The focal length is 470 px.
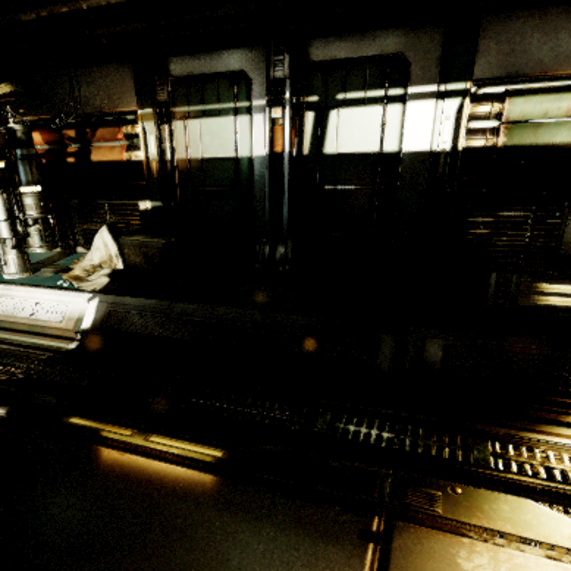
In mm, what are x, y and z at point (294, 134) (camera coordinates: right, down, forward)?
(42, -1772, 6000)

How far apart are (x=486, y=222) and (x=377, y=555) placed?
4.45 metres

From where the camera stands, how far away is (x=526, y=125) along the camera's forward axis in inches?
218

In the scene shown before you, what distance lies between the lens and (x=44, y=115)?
22.9 ft

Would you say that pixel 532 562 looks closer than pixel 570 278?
Yes

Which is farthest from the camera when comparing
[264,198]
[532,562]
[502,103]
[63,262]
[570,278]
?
[63,262]

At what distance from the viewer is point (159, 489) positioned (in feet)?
9.42

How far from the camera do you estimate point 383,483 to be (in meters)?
2.98

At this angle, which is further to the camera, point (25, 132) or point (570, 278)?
point (25, 132)

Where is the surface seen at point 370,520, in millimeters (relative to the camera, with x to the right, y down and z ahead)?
(489, 1398, 2727)

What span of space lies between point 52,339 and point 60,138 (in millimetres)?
3536

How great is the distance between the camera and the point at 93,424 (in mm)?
3474

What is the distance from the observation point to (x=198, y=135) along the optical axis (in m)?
6.47

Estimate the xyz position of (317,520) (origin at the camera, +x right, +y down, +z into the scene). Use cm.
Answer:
(18, 141, 270)

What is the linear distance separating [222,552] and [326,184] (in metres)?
4.72

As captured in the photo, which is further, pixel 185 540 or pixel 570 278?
pixel 570 278

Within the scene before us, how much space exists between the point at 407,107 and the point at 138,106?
346cm

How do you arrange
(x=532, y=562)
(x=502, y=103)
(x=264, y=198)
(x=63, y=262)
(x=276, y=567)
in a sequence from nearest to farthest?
(x=276, y=567) < (x=532, y=562) < (x=502, y=103) < (x=264, y=198) < (x=63, y=262)

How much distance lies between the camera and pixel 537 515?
279 cm

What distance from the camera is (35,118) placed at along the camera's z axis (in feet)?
23.1

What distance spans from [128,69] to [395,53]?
11.1 feet

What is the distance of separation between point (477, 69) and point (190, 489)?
16.5 ft

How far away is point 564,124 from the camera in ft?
17.8
